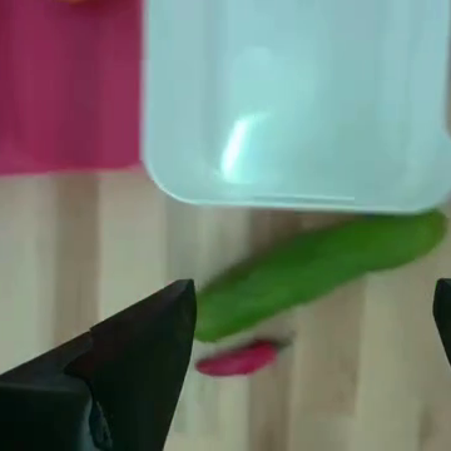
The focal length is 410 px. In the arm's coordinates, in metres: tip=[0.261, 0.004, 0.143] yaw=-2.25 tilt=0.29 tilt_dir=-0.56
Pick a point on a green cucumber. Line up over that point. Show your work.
Green cucumber: pixel (320, 271)
Where the gripper would land: (305, 253)
Gap right in the image ~ 0.008 m
Gap up in the image ~ -0.010 m
Image right, in the arm's axes = (cos(yaw), sin(yaw)) = (cos(-2.25), sin(-2.25)) = (-0.628, -0.778)
Image up, in the arm's axes = (-sin(yaw), cos(yaw)) = (0.778, -0.628)
Move = gap right * image right + gap up * image up = 0.008 * (-0.628, -0.778) + (-0.010) * (0.778, -0.628) = (-0.013, 0.000) m
Goal = tip + move = (0.261, 0.004) + (-0.013, 0.000) = (0.248, 0.004) m
Length of the move = sqrt((-0.013)**2 + 0.000**2) = 0.013 m
Already lined up (within 0.02 m)? 0.013 < 0.02, so yes
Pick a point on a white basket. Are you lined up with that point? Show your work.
White basket: pixel (300, 113)
Where the gripper would land: (305, 253)
Gap right in the image ~ -0.002 m
Gap up in the image ~ 0.082 m
Image right, in the arm's axes = (cos(yaw), sin(yaw)) = (cos(-2.25), sin(-2.25)) = (-0.628, -0.778)
Image up, in the arm's axes = (-sin(yaw), cos(yaw)) = (0.778, -0.628)
Move = gap right * image right + gap up * image up = -0.002 * (-0.628, -0.778) + 0.082 * (0.778, -0.628) = (0.065, -0.050) m
Goal = tip + move = (0.261, 0.004) + (0.065, -0.050) = (0.326, -0.046) m
Length of the move = sqrt(0.065**2 + (-0.050)**2) = 0.082 m
Lined up (within 0.02 m)? 0.082 >= 0.02, so no
